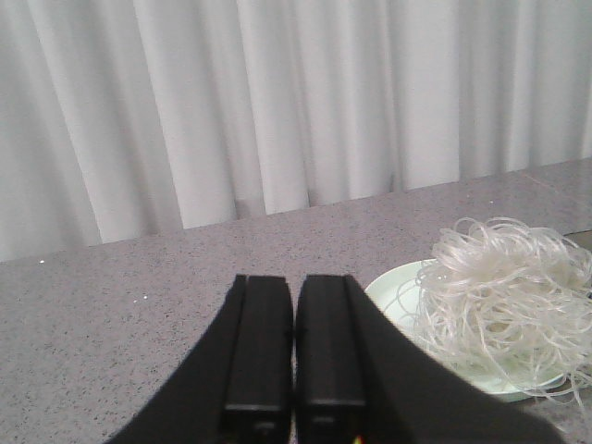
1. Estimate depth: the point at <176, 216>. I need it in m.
Its depth is about 0.727 m.
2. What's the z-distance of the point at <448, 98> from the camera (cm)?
The point at <448, 98> sits about 68.5 cm away.
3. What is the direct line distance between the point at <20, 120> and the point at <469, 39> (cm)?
It's about 65.2 cm.
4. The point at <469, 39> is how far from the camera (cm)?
Looks like 68.0 cm.
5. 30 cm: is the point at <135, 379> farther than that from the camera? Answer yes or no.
Yes
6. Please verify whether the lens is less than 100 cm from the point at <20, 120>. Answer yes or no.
Yes
